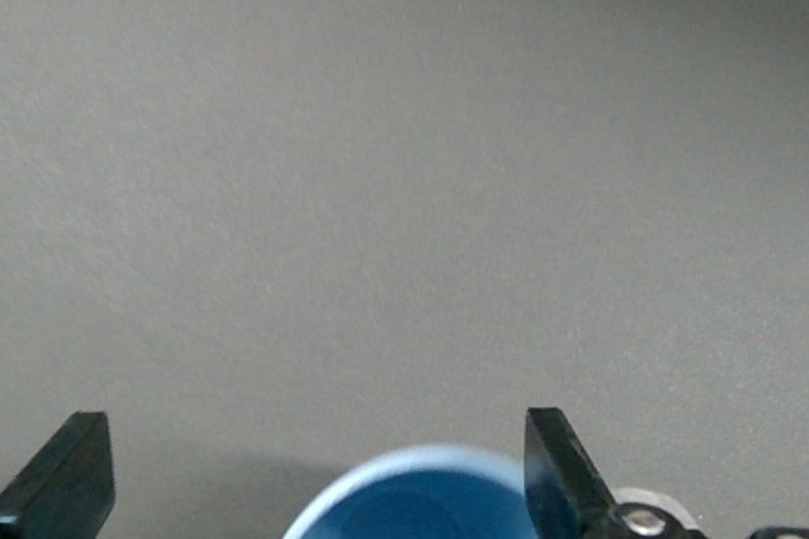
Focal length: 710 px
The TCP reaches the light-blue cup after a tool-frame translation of 2.8cm to the right, 6.1cm down and 6.8cm forward.
